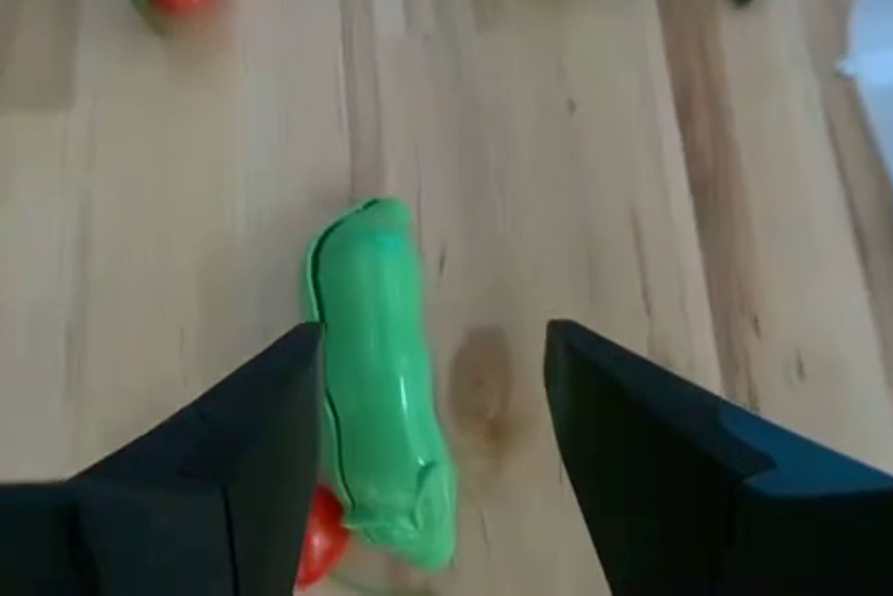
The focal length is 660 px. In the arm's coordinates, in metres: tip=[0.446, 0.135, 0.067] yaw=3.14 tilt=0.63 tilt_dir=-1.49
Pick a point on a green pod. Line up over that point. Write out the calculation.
Green pod: pixel (380, 374)
Where the gripper would land: (436, 375)
Error right in the picture ≈ -0.013 m
Error up in the picture ≈ -0.002 m
Picture right, in the arm's axes = (cos(yaw), sin(yaw)) = (cos(3.14), sin(3.14)) = (-1.000, 0.002)
Picture up, in the arm's axes = (-sin(yaw), cos(yaw)) = (-0.002, -1.000)
Move = error right × picture right + error up × picture up = -0.013 × (-1.000, 0.002) + (-0.002) × (-0.002, -1.000) = (0.013, 0.002) m
Goal = tip + move = (0.446, 0.135) + (0.013, 0.002) = (0.459, 0.137) m
Distance to move = √(0.013² + 0.002²) = 0.013 m
Lined up before moving (within 0.02 m)? 0.013 < 0.02, so yes
